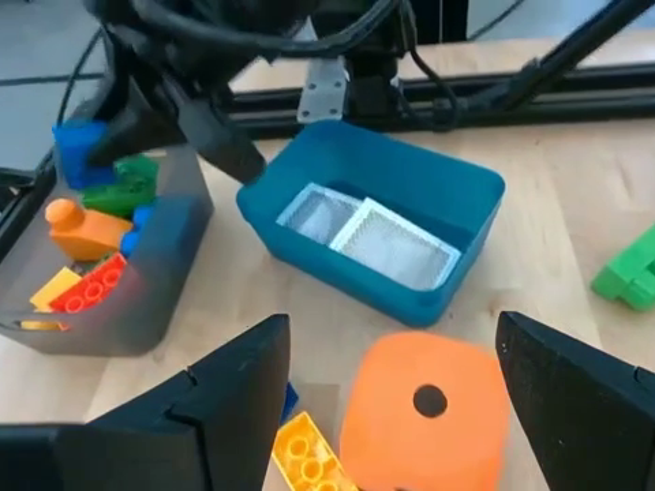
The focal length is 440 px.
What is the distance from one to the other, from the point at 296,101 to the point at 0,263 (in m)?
0.346

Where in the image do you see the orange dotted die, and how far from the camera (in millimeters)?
[427, 411], 218 millimeters

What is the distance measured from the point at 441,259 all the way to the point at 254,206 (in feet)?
0.525

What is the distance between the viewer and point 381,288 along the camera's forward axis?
30.7 centimetres

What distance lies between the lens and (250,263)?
0.403 meters

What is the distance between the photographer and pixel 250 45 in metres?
0.241

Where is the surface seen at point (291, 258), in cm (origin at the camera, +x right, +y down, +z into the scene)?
(-3.0, 1.1, 37.6)

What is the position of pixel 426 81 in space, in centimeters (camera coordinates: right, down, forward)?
(11.3, -18.7, 49.9)

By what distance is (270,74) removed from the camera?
593mm

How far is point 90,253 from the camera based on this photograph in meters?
0.414

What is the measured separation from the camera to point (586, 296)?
0.326 meters

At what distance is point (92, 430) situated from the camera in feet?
0.131

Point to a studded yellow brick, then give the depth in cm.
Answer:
(307, 457), 27.0 cm

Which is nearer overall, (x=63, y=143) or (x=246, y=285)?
(x=63, y=143)

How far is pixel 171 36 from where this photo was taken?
0.245 metres

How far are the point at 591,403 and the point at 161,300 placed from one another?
34.4 centimetres

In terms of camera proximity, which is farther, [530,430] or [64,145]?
[64,145]

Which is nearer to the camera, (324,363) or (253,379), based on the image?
(253,379)
